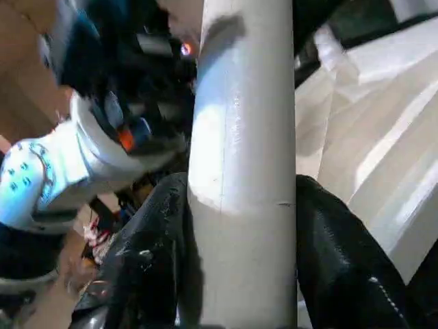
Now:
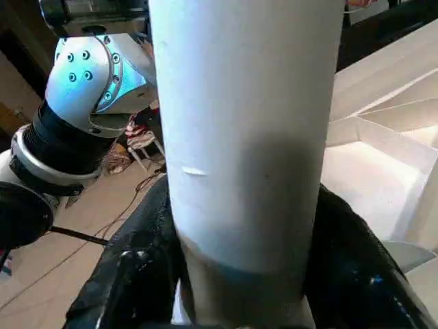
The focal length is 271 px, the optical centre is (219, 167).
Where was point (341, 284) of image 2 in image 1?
on the gripper
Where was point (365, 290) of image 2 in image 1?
on the gripper
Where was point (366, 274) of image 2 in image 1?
on the gripper
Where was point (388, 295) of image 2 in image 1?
on the gripper
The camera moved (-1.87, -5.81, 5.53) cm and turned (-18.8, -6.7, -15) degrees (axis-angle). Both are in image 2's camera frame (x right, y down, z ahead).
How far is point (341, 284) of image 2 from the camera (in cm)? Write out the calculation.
Match in image 1: it moves with the camera, so can't triangulate
Depth ≈ 6.7 cm
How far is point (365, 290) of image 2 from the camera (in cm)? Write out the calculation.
Match in image 1: it moves with the camera, so can't triangulate
Depth ≈ 6.1 cm
